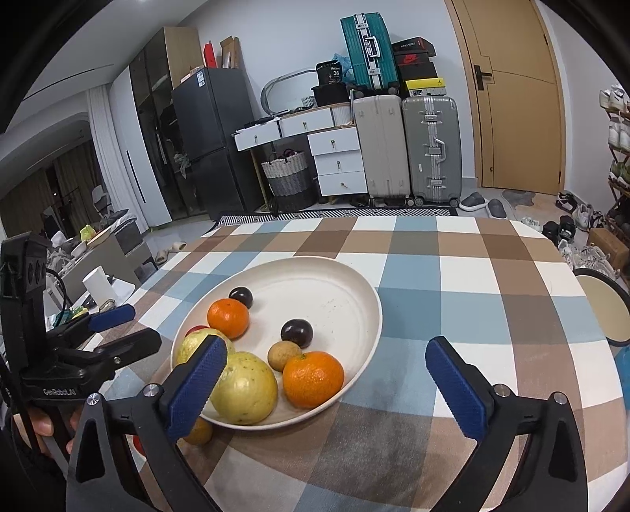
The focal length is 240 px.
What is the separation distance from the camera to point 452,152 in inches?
45.82

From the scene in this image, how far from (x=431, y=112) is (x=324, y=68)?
727 mm

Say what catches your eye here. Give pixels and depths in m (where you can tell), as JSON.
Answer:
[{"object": "round stool", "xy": [603, 307]}, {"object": "white plate", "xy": [354, 284], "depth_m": 0.228}, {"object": "small brown longan", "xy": [284, 355], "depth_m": 0.163}]

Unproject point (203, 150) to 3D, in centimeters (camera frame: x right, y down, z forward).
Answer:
(-102.9, -101.7, 163.8)

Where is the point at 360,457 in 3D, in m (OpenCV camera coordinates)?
(0.020, 0.114, 0.116)

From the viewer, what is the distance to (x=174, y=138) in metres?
1.678

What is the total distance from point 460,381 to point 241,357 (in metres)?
0.126

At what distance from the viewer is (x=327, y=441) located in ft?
0.423

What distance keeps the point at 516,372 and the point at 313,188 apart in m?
1.803

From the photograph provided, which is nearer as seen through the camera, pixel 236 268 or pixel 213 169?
pixel 236 268

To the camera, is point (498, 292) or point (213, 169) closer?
point (498, 292)

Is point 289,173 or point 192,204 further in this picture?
point 192,204

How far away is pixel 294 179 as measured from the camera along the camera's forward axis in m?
1.639

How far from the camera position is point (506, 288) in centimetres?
19.5

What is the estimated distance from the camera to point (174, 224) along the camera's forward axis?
243.4 centimetres

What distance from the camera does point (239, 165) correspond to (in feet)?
5.647

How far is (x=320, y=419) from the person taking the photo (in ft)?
0.469

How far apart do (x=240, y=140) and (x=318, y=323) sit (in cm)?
178.4
